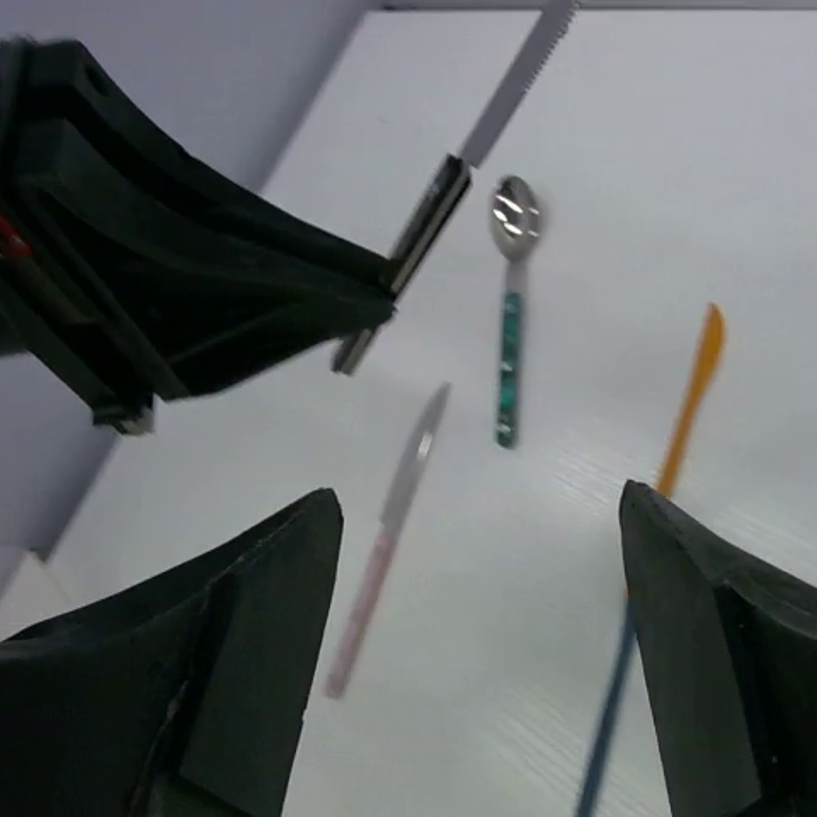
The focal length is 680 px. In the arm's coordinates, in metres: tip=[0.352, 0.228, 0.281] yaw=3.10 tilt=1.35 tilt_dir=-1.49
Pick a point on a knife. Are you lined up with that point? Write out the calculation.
Knife: pixel (419, 446)
Going straight down, the gripper lands at: (724, 635)
Offset right in the image ~ -0.198 m
Offset up in the image ~ 0.147 m
Image right, in the arm's axes = (cos(yaw), sin(yaw)) = (cos(3.10), sin(3.10)) = (-0.999, 0.042)
Image up, in the arm's axes = (-sin(yaw), cos(yaw)) = (-0.042, -0.999)
Move = offset right * image right + offset up * image up = -0.198 * (-0.999, 0.042) + 0.147 * (-0.042, -0.999) = (0.192, -0.155) m
Target = tip + move = (0.352, 0.228) + (0.192, -0.155) = (0.544, 0.073) m
Distance to move = sqrt(0.192**2 + (-0.155)**2) = 0.247 m
Lined up (within 0.02 m)? 0.247 >= 0.02, so no
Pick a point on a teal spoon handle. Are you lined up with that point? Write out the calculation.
Teal spoon handle: pixel (513, 302)
Going straight down, the gripper lands at: (724, 635)
Offset right in the image ~ -0.115 m
Offset up in the image ~ 0.241 m
Image right, in the arm's axes = (cos(yaw), sin(yaw)) = (cos(3.10), sin(3.10)) = (-0.999, 0.042)
Image up, in the arm's axes = (-sin(yaw), cos(yaw)) = (-0.042, -0.999)
Move = offset right * image right + offset up * image up = -0.115 * (-0.999, 0.042) + 0.241 * (-0.042, -0.999) = (0.105, -0.246) m
Target = tip + move = (0.352, 0.228) + (0.105, -0.246) = (0.457, -0.018) m
Distance to move = sqrt(0.105**2 + (-0.246)**2) = 0.267 m
Lined up (within 0.02 m)? 0.267 >= 0.02, so no
